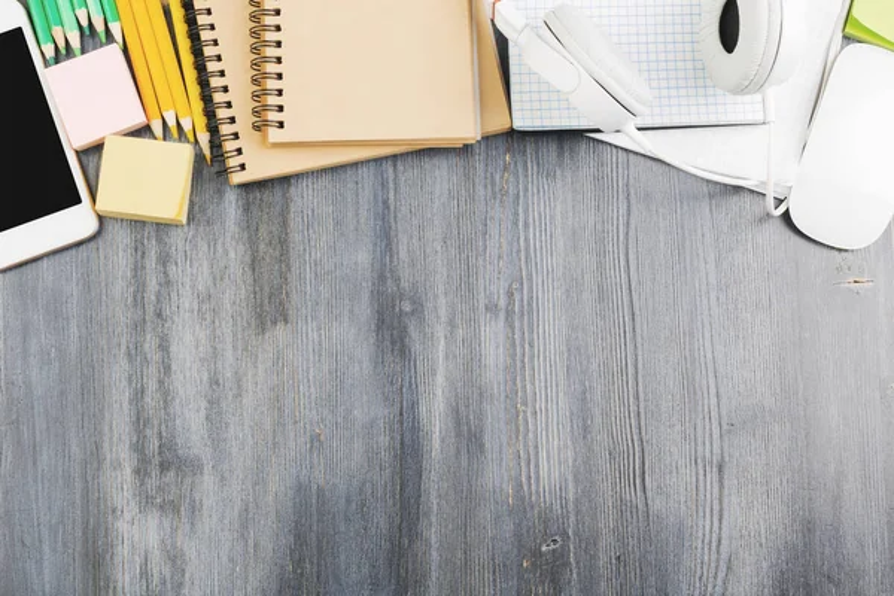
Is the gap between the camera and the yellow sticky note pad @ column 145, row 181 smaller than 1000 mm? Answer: Yes.
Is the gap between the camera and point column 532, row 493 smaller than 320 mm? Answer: No.
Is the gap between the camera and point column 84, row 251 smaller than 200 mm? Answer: No.
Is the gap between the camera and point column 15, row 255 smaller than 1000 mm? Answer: Yes.
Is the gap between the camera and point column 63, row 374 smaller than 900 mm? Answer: Yes.
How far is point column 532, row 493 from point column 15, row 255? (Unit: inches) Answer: Straight line: 12.5 in.
